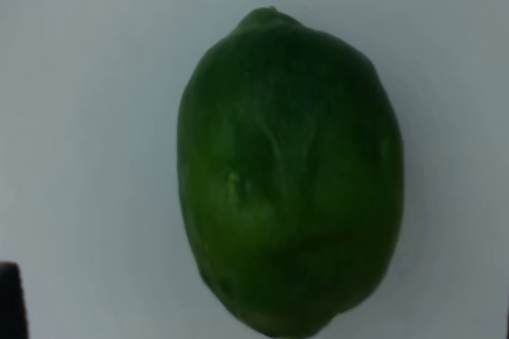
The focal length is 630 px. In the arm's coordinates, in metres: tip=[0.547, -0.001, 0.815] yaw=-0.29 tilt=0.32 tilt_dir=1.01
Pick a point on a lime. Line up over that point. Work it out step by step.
Lime: pixel (291, 171)
Where the gripper would land: (254, 250)
Offset right in the picture ≈ 0.009 m
Offset up in the picture ≈ 0.018 m
Picture right, in the arm's axes = (cos(yaw), sin(yaw)) = (cos(-0.29), sin(-0.29)) = (0.958, -0.286)
Picture up, in the arm's axes = (-sin(yaw), cos(yaw)) = (0.286, 0.958)
Move = offset right * picture right + offset up * picture up = 0.009 * (0.958, -0.286) + 0.018 * (0.286, 0.958) = (0.014, 0.015) m
Goal = tip + move = (0.547, -0.001) + (0.014, 0.015) = (0.561, 0.014) m
Length of the move = sqrt(0.014^2 + 0.015^2) = 0.021 m
Already lined up (within 0.02 m)? 0.021 >= 0.02, so no
